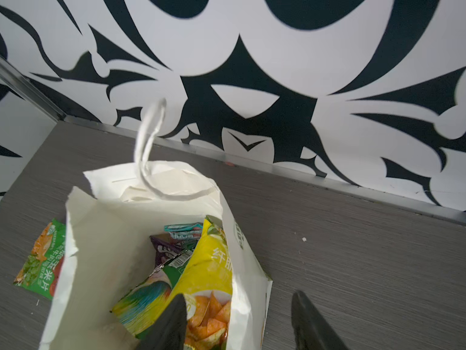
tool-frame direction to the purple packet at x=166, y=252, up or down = Down
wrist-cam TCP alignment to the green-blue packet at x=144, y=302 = 109 millimeters left and 136 millimeters down
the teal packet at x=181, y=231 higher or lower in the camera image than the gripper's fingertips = Higher
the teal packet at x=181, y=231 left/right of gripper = Left
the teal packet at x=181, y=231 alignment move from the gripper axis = 83 millimeters left and 109 millimeters down
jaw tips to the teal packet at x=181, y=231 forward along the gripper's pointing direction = 183 millimeters
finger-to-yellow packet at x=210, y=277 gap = 123 millimeters
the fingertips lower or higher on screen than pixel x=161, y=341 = Higher
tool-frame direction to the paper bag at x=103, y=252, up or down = Down
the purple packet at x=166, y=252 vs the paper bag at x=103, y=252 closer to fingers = The paper bag
